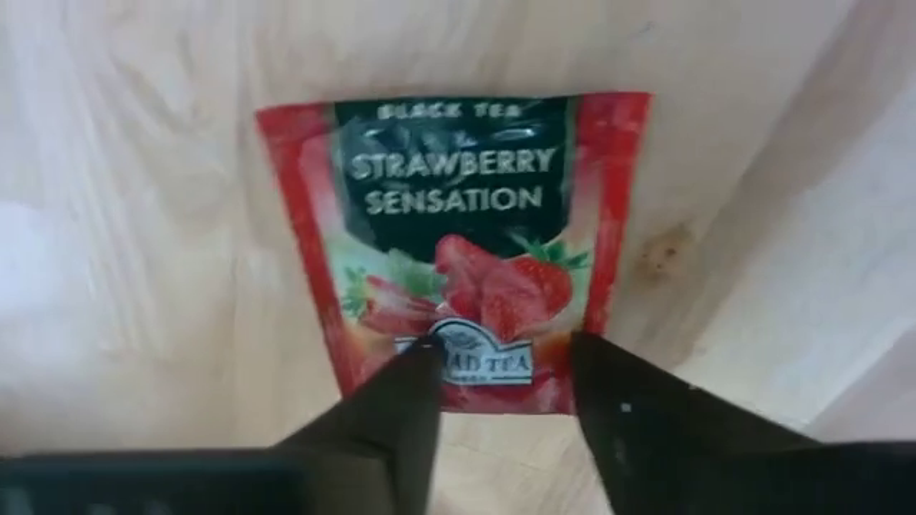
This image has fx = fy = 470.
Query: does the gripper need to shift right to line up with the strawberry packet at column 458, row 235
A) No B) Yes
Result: A
